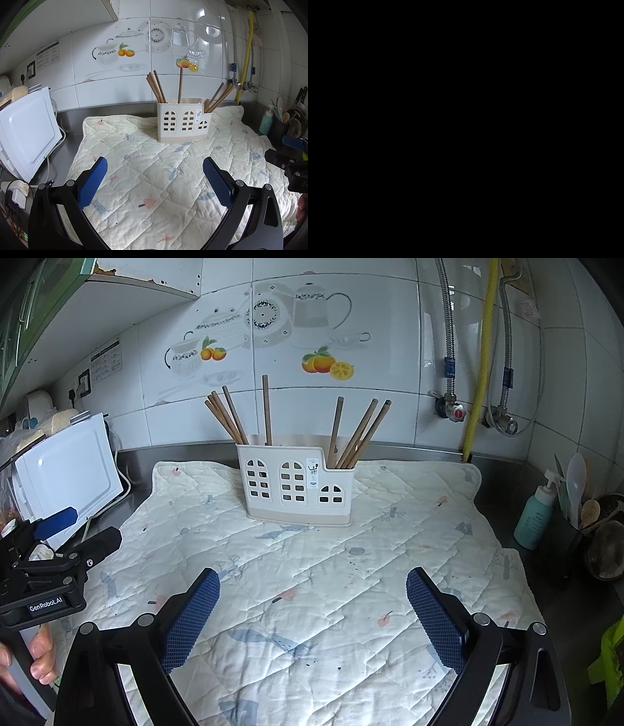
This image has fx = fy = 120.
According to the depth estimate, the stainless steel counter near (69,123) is 18.0 inches from the camera.
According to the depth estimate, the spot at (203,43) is 15.2 inches from the camera.
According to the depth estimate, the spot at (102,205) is 7.6 inches from the camera.
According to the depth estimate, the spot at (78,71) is 14.9 inches from the camera.
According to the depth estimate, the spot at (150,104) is 18.2 inches from the camera.
